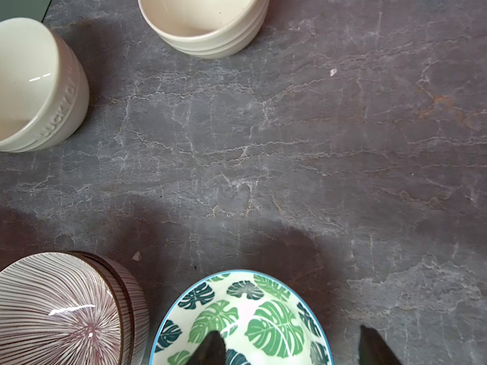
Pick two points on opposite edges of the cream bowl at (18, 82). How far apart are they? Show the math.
True span: about 11.7 cm
Edge pixels: (17, 18), (17, 152)
Span in the image = 152 - 18 = 134 px
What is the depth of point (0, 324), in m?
0.20
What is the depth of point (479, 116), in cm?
23.6
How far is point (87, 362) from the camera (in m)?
0.22
